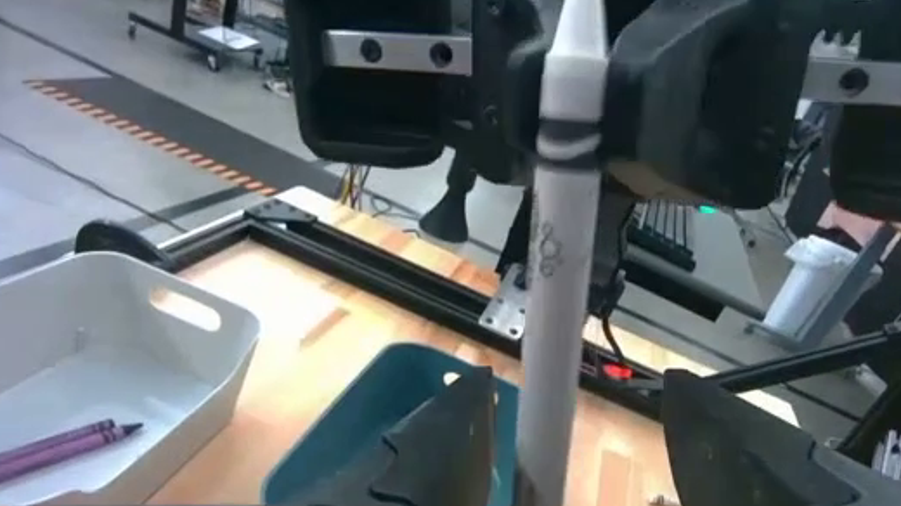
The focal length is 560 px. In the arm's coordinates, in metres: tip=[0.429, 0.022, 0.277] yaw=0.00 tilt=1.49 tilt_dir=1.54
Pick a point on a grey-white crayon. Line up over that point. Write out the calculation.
Grey-white crayon: at (551, 272)
Spot straight below the gripper: (581, 392)
Error right in the image ≈ -0.019 m
Error up in the image ≈ -0.019 m, ignoring height (the point only appears above the landing spot because of the viewpoint)
Image right, in the arm's axes = (cos(yaw), sin(yaw)) = (cos(0.00), sin(0.00)) = (1.000, 0.000)
Image up, in the arm's axes = (-sin(yaw), cos(yaw)) = (0.000, 1.000)
Move = error right × image right + error up × image up = -0.019 × (1.000, 0.000) + (-0.019) × (0.000, 1.000) = (-0.019, -0.019) m
Goal = tip + move = (0.429, 0.022) + (-0.019, -0.019) = (0.410, 0.003) m
Distance to move = √((-0.019)² + (-0.019)²) = 0.027 m
Lined up to begin with (within 0.02 m)? 0.027 ≥ 0.02, so no
